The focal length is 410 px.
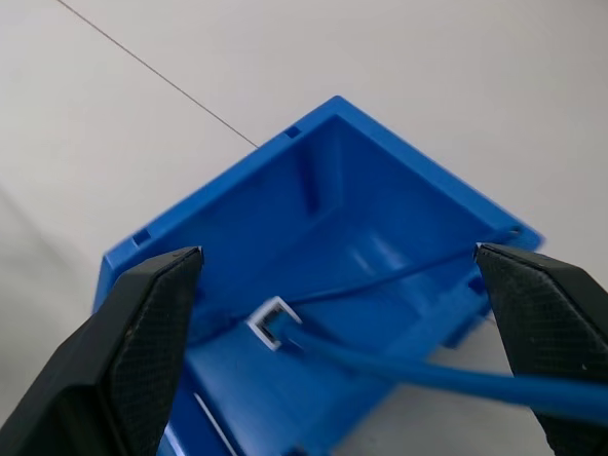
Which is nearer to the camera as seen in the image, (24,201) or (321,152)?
(321,152)

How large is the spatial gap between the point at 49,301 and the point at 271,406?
0.179 m

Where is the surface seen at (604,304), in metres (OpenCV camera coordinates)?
(0.050, 0.013, 0.068)

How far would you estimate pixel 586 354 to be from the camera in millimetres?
66

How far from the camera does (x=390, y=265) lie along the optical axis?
0.233 meters

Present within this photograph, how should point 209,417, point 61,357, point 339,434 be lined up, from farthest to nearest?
point 209,417, point 339,434, point 61,357

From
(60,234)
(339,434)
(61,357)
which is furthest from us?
(60,234)

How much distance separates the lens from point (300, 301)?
0.754ft

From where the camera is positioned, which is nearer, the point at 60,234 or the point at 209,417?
the point at 209,417

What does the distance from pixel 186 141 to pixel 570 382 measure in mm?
317

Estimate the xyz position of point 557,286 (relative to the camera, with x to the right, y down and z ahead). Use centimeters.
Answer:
(4.5, 1.0, 7.2)

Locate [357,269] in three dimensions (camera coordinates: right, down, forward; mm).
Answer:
(31, 24, 236)

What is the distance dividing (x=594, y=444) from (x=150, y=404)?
0.237 feet

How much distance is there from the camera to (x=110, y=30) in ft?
1.436

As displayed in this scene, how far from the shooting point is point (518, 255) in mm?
87

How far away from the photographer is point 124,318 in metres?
0.065

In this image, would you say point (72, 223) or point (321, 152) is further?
point (72, 223)

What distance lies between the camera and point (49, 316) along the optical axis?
27.1cm

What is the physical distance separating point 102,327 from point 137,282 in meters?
0.012

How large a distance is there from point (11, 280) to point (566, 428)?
342 millimetres

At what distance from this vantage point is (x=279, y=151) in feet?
0.647

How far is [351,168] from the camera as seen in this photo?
0.726 ft
